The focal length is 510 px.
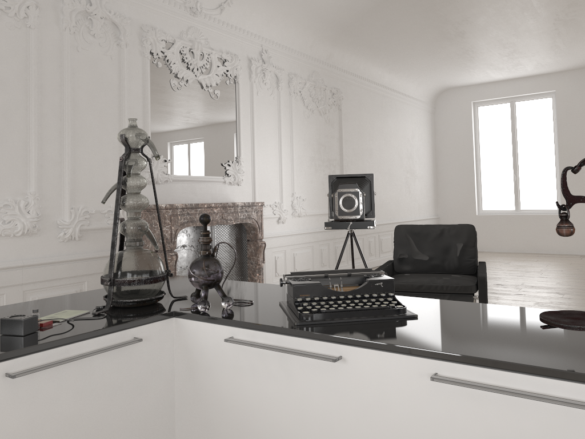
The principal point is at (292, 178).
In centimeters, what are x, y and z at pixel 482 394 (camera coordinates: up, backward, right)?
(-46, -107, 40)

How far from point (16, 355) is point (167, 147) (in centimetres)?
431

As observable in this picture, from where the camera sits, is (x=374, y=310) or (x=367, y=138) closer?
(x=374, y=310)

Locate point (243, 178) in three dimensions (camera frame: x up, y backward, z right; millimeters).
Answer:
(13, -6391, -625)

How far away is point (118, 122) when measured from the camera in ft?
16.2

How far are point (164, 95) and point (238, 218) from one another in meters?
1.55

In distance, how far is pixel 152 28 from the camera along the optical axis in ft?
17.3

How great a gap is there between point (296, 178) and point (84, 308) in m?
5.70

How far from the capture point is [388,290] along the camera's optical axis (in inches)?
62.2

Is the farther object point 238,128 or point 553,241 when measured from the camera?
point 553,241

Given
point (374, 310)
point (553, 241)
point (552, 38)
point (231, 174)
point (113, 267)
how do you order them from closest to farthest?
point (374, 310) < point (113, 267) < point (231, 174) < point (552, 38) < point (553, 241)

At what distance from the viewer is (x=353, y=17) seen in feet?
23.5

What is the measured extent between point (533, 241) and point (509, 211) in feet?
2.70

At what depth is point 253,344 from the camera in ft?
4.57

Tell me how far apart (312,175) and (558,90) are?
20.8 feet

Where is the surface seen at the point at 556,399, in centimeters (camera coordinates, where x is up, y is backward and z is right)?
(-42, -97, 51)

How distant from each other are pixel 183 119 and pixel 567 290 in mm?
5258

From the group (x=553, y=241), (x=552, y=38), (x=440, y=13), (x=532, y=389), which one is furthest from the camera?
(x=553, y=241)

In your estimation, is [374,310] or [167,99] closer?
[374,310]

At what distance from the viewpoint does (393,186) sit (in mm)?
10081

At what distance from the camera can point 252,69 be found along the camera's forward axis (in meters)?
6.58

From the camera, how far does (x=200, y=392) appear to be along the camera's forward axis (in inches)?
61.2

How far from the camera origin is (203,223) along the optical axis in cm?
168
